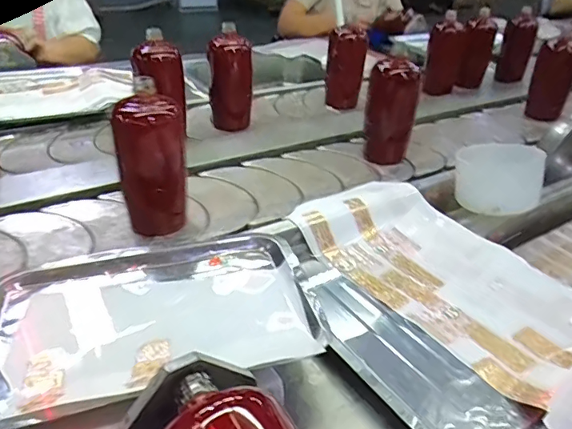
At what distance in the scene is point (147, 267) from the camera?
51.6 cm

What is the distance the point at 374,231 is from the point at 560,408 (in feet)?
1.067

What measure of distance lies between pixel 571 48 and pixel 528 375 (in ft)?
3.157

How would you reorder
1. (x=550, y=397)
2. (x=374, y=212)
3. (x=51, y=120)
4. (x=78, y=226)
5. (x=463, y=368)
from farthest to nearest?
(x=51, y=120)
(x=374, y=212)
(x=78, y=226)
(x=463, y=368)
(x=550, y=397)

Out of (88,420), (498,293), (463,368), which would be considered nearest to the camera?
(88,420)

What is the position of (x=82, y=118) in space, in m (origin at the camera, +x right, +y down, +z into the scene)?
(-0.390, -0.184, 0.919)

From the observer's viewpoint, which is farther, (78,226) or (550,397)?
(78,226)

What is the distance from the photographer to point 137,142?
56.9 centimetres

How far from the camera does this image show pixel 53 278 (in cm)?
49.7

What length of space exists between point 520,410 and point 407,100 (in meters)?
0.535

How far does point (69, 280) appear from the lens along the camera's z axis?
0.495 meters

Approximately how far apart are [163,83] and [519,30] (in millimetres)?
1134

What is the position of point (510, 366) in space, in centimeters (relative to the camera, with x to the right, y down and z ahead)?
(22.0, 14.9, 46.2)

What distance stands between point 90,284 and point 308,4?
169.7cm

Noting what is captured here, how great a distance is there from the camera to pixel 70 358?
409 mm

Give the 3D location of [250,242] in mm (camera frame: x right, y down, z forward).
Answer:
(-40, 32, 544)

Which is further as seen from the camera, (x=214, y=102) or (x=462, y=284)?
(x=214, y=102)

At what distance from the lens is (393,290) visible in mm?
565

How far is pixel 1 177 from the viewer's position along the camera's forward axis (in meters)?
0.726

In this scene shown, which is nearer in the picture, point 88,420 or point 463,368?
point 88,420

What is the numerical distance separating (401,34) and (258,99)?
0.972m

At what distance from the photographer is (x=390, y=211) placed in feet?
2.244

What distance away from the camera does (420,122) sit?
1.083 m
